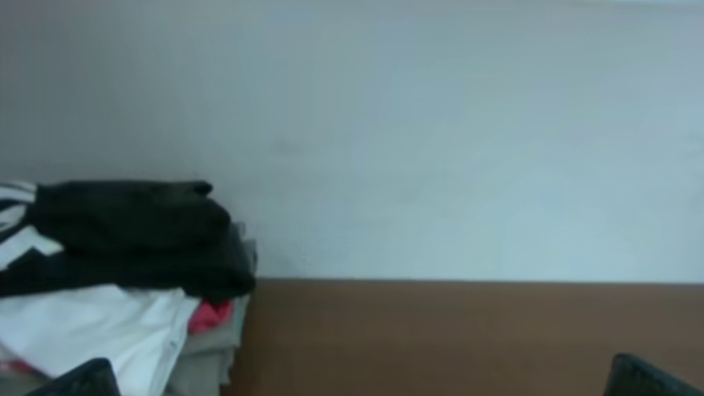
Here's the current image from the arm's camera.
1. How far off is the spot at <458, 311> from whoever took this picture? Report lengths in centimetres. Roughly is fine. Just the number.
59
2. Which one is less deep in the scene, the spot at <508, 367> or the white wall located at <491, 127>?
spot at <508, 367>
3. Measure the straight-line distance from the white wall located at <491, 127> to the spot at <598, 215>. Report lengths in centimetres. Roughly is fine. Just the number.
19
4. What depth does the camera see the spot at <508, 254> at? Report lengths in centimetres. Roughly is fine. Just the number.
67
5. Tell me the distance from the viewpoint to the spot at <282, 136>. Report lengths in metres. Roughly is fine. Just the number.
0.62
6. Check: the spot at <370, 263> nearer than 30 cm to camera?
nope
